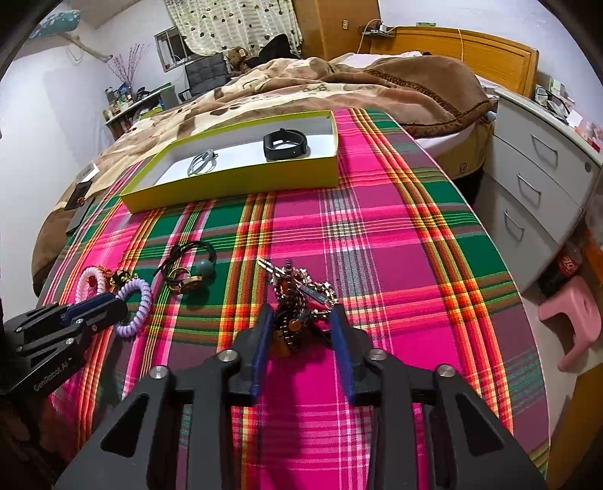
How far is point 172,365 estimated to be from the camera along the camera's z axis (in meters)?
0.122

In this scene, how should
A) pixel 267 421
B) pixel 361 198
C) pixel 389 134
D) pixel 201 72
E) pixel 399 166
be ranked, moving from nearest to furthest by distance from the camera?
pixel 267 421 < pixel 361 198 < pixel 399 166 < pixel 389 134 < pixel 201 72

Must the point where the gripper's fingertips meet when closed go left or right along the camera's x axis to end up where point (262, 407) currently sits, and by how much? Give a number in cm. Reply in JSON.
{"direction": "left", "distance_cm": 2.1}

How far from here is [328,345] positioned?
0.121 metres

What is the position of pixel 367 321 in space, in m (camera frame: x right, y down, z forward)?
(0.039, 0.040, 0.126)

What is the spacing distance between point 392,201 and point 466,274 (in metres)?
0.089

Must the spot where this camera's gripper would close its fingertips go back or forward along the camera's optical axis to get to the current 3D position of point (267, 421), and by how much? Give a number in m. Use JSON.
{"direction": "back", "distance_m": 0.033}

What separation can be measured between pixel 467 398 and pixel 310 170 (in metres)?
0.199

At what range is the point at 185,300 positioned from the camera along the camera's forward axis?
155mm

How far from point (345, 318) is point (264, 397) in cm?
6.2

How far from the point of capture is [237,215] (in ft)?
0.679

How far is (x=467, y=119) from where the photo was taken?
0.455 m

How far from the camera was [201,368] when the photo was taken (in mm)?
68

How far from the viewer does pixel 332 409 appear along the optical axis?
9.7 centimetres

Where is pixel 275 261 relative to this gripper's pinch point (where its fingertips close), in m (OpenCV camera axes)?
(-0.018, -0.030, 0.036)

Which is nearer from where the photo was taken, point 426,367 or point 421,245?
point 426,367

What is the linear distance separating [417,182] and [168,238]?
9.93 inches

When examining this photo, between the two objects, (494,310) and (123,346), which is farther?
(123,346)

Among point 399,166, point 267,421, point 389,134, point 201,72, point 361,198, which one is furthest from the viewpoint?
point 201,72

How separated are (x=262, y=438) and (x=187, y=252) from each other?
159mm

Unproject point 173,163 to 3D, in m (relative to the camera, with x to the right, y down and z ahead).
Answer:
(-0.221, -0.156, 0.341)

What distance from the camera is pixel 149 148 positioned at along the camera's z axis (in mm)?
648

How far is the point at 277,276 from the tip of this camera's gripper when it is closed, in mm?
29

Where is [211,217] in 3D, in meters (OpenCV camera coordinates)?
(-0.085, -0.034, 0.212)

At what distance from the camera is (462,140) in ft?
1.631

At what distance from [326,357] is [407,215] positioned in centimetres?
12.7

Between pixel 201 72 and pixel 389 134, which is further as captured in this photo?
pixel 201 72
